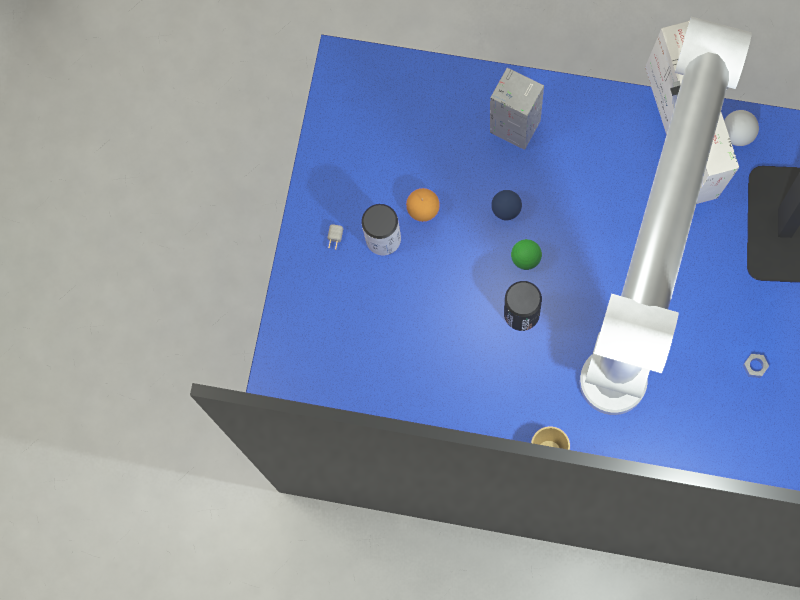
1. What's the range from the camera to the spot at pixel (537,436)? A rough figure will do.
The camera is 300 cm from the spot at pixel (537,436).
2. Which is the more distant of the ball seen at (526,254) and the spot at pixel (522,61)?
The spot at pixel (522,61) is farther.
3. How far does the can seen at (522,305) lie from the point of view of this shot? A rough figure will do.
Roughly 300 cm from the viewpoint.
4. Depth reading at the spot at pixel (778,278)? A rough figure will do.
I'd estimate 310 cm.
